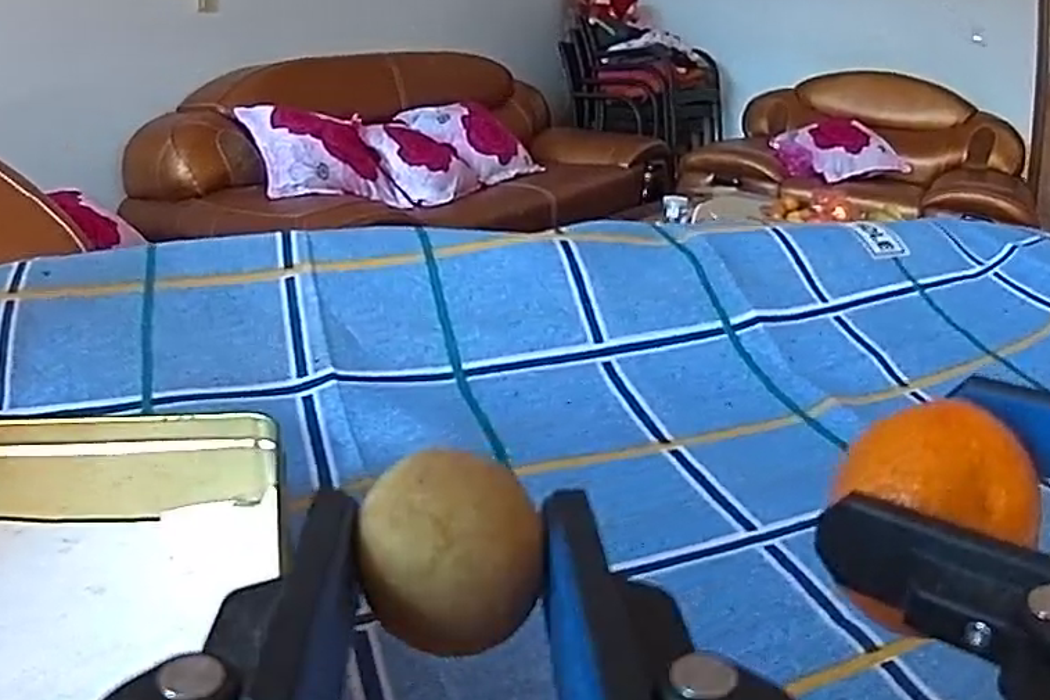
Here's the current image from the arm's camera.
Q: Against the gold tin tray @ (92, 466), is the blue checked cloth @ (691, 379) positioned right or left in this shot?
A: right
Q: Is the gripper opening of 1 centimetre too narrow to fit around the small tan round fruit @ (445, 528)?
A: yes
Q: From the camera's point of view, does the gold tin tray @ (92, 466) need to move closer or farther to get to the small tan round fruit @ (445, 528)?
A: closer
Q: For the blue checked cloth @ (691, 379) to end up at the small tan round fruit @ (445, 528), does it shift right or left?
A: left
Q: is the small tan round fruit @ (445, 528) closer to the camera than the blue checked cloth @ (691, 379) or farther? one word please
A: closer
